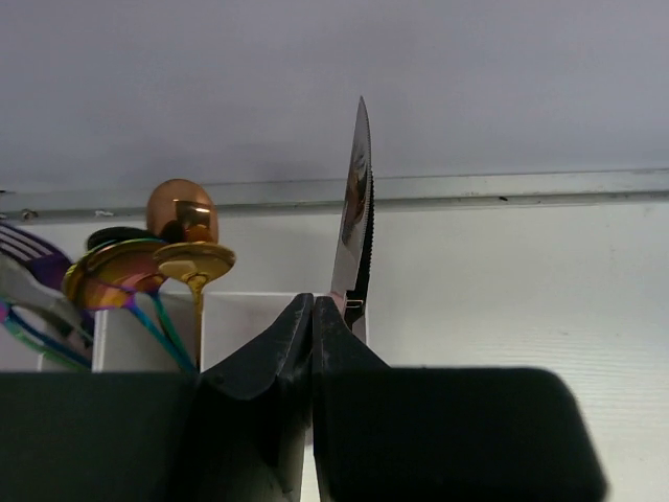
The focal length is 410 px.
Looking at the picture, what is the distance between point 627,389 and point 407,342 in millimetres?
175

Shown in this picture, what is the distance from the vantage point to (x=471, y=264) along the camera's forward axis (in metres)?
0.348

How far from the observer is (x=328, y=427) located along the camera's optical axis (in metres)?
0.031

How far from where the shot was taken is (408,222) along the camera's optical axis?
359 mm

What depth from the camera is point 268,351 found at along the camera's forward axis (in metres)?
0.091

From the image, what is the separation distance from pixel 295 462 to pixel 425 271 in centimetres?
28.4

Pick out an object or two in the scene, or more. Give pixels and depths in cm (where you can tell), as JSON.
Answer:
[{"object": "iridescent spoon", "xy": [106, 280], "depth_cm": 18.6}, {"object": "copper spoon", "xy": [180, 209], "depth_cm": 20.2}, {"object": "gold spoon", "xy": [195, 260], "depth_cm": 19.0}, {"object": "white rack", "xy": [246, 315], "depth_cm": 27.9}, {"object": "serrated knife", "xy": [358, 209]}]

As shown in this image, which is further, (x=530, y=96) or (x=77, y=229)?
(x=77, y=229)

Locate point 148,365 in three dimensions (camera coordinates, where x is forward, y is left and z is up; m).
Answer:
(0.246, 0.110, -0.066)

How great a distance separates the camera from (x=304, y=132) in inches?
11.74

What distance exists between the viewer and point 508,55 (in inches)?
8.65

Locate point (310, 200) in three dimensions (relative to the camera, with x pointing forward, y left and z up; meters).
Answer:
(0.378, 0.018, 0.053)

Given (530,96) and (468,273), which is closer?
(530,96)

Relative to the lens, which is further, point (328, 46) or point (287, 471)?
point (328, 46)

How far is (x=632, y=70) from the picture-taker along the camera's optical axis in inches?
9.14

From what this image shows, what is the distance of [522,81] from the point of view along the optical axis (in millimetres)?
241

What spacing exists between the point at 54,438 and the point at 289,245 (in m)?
0.332

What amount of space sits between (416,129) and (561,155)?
13.3 cm
